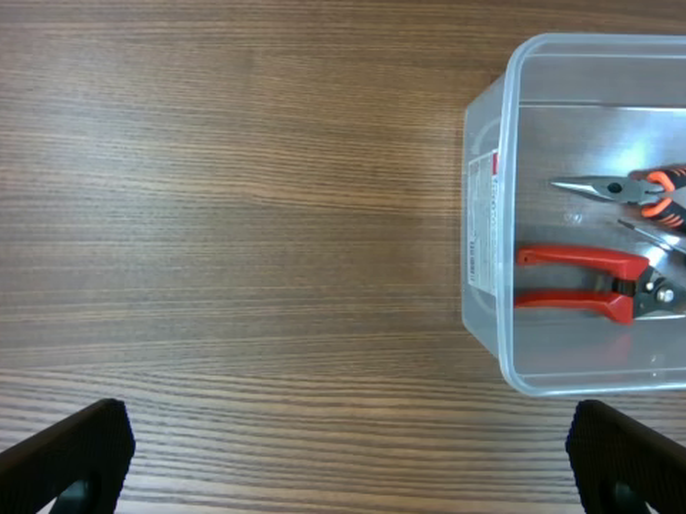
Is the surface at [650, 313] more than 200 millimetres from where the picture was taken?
yes
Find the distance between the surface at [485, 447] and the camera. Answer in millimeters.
347 millimetres
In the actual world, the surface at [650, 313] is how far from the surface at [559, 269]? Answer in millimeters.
84 millimetres
